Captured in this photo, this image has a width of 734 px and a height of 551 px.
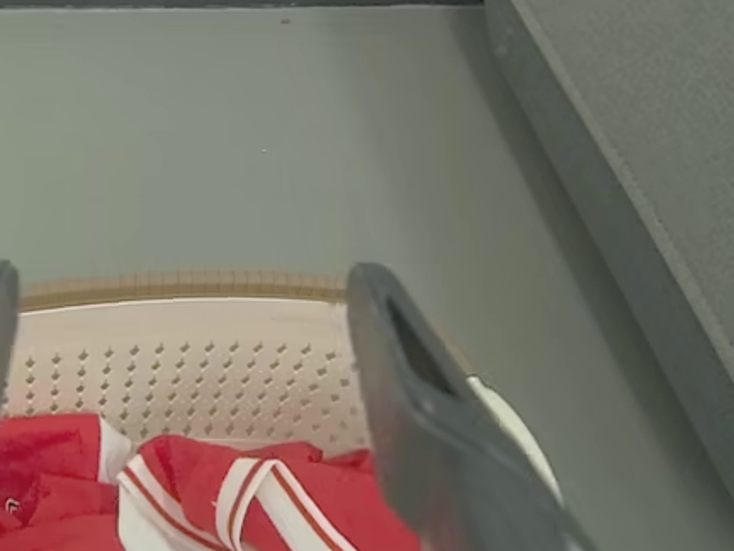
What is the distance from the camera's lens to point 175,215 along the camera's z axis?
565mm

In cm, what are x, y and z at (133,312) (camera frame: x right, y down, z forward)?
(-10.3, 1.7, 35.8)

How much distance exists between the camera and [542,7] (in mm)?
602

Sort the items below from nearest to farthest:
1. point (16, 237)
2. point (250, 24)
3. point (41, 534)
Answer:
point (41, 534), point (16, 237), point (250, 24)

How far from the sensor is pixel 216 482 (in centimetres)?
39.7

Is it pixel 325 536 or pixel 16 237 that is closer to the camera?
pixel 325 536

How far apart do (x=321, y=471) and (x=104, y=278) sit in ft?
0.672

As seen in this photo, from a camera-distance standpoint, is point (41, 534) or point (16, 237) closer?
point (41, 534)

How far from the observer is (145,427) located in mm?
438

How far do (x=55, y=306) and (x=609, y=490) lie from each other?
370 millimetres

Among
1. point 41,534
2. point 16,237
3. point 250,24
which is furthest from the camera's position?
point 250,24

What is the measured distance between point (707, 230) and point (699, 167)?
0.115ft

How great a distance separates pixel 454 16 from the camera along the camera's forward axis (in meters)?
0.790

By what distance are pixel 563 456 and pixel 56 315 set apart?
34.6 centimetres

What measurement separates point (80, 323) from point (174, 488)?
10.5 cm

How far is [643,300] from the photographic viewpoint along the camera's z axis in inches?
21.24

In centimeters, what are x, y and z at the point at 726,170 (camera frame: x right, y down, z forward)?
(18.6, -5.5, 48.6)

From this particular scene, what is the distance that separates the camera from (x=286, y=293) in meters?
0.372

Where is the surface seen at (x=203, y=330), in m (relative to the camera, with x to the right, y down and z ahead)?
(-0.076, 0.026, 0.381)

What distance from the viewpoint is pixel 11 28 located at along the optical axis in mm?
609

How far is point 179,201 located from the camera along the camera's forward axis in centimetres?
57.2

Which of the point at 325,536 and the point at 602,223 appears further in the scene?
the point at 602,223

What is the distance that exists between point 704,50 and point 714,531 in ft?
0.913
